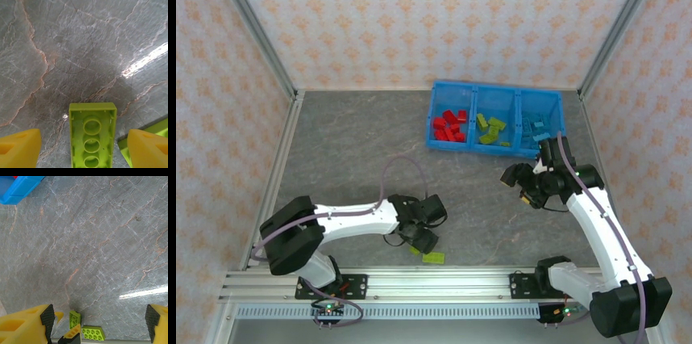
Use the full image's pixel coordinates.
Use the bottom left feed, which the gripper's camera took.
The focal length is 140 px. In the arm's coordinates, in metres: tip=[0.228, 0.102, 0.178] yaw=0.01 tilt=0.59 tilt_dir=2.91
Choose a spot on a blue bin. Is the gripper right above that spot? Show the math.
Blue bin: at (14, 188)
Where the gripper would land: (154, 253)
Gap right in the image ≈ -0.273 m
Gap up in the image ≈ 0.112 m
Image right, in the arm's axes = (cos(yaw), sin(yaw)) = (cos(0.01), sin(0.01)) = (1.000, 0.010)
Image up, in the arm's axes = (-sin(yaw), cos(yaw)) = (-0.010, 1.000)
Move = gap right × image right + gap up × image up = -0.273 × (1.000, 0.010) + 0.112 × (-0.010, 1.000) = (-0.274, 0.109) m
Target = tip + move = (0.228, 0.102) + (-0.274, 0.109) = (-0.046, 0.211) m
Length of the move = √((-0.274)² + 0.109²) = 0.295 m
Lined up (within 0.02 m)? 0.295 ≥ 0.02, so no
